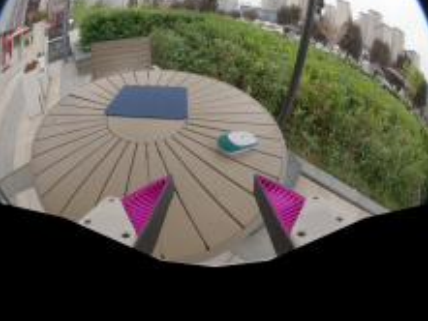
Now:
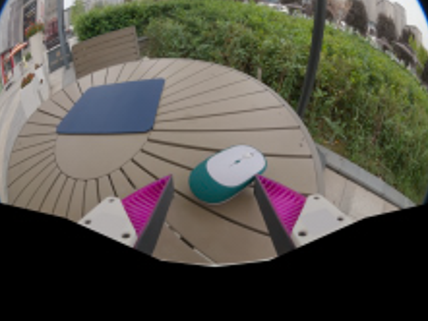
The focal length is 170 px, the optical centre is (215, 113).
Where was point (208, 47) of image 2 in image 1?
[204, 62]
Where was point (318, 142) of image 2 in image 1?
[296, 153]
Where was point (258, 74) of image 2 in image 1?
[247, 91]
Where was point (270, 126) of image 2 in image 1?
[257, 123]
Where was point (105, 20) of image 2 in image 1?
[110, 21]
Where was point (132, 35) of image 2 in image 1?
[146, 45]
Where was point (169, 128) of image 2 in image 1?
[198, 118]
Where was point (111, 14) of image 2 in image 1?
[117, 16]
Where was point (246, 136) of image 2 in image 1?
[243, 126]
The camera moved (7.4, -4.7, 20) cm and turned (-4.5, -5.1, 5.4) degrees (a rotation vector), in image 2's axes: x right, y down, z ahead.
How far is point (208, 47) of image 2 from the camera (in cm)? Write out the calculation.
In image 1: (204, 62)
Lens distortion: small
Without the rotation = (204, 62) rotated by (4.5, 5.1, -5.4) degrees = (214, 48)
Disparity in x = 214 - 208 = 6 px, too small to triangulate
Depth: about 201.6 cm
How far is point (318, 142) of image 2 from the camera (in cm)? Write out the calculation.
In image 1: (296, 153)
Lens distortion: too large to triangulate
Depth: about 125.6 cm
